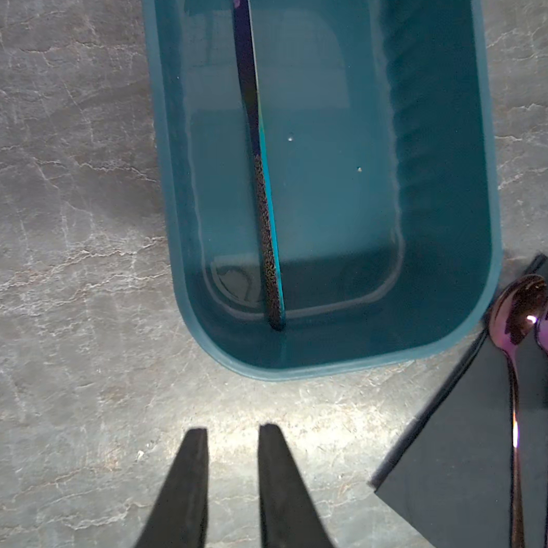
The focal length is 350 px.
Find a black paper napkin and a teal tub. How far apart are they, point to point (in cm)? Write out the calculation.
Black paper napkin: at (444, 476), depth: about 24.3 cm
Teal tub: at (367, 27), depth: about 23.1 cm
Difference in the image plane: about 29.0 cm
Depth difference = 24.3 - 23.1 = 1.2 cm
Straight-line distance = sqrt(difference in the image plane^2 + depth difference^2) = sqrt(29.0^2 + 1.2^2) = 29.0 cm
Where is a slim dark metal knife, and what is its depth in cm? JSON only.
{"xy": [243, 16], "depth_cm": 22.0}
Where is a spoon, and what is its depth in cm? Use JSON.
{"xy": [517, 309], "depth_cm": 23.0}
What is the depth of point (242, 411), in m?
0.229
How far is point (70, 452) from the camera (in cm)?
21.7
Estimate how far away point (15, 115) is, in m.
0.212
